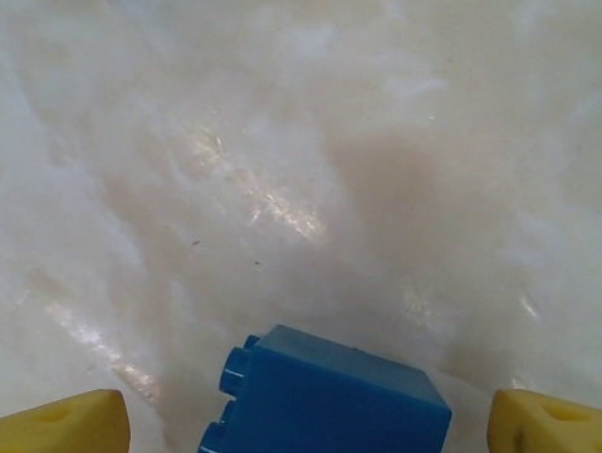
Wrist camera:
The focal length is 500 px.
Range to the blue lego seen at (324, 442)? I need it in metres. Roughly 0.090 metres
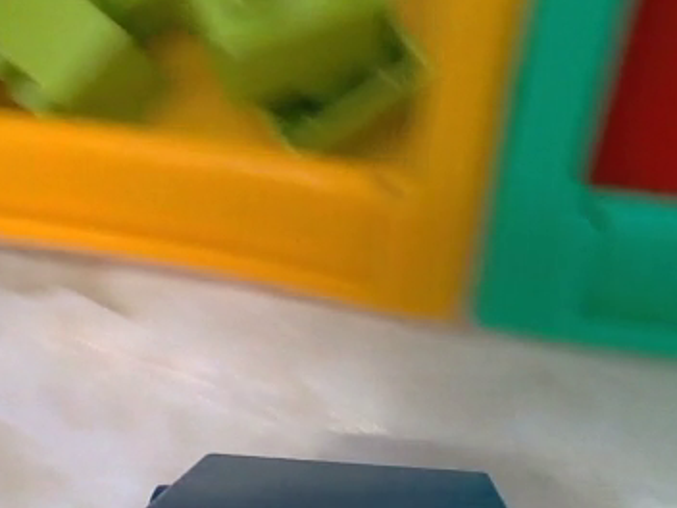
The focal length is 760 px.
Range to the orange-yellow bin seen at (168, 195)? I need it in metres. Roughly 0.132 metres
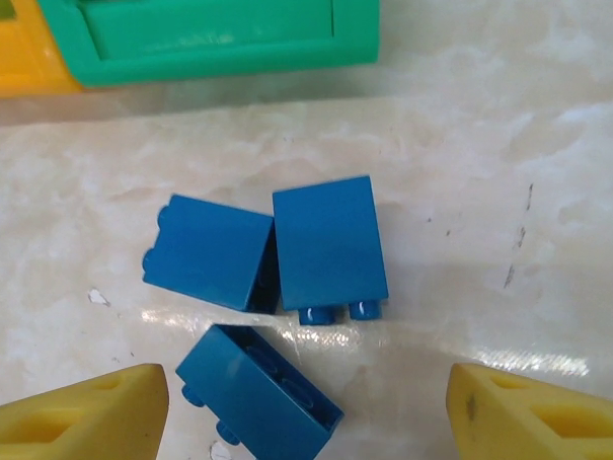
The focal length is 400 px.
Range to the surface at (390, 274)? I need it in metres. Roughly 0.146 metres
